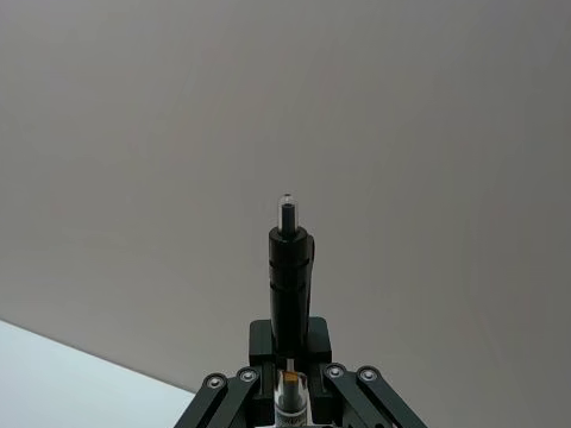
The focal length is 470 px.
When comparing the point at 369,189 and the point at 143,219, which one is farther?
the point at 143,219

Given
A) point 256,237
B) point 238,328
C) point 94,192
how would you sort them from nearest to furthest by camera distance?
point 256,237, point 238,328, point 94,192

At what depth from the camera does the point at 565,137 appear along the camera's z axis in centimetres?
27.0

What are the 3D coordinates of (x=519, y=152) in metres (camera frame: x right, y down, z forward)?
(0.141, -0.037, 0.284)

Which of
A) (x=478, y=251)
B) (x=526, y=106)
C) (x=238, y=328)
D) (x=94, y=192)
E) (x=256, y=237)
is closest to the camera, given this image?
(x=526, y=106)

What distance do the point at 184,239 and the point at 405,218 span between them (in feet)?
0.678

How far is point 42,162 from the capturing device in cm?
49.6

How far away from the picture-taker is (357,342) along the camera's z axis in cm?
37.5

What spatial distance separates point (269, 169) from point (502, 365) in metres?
0.218

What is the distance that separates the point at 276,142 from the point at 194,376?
10.30 inches

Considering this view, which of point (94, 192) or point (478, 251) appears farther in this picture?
point (94, 192)

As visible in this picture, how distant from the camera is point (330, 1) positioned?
31.2cm

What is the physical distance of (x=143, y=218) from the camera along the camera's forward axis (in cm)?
45.2

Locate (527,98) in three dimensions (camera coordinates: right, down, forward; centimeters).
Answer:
(14.2, -6.8, 27.4)

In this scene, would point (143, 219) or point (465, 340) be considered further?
point (143, 219)

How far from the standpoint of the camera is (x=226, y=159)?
0.388m

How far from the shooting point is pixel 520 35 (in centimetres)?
26.6

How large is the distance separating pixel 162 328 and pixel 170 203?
0.138 metres

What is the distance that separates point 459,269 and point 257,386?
225mm

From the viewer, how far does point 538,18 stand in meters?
0.260

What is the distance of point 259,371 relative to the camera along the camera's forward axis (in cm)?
14.1

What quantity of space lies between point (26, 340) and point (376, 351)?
43.1cm

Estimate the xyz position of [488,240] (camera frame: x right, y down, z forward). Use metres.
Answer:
(0.132, 0.017, 0.307)
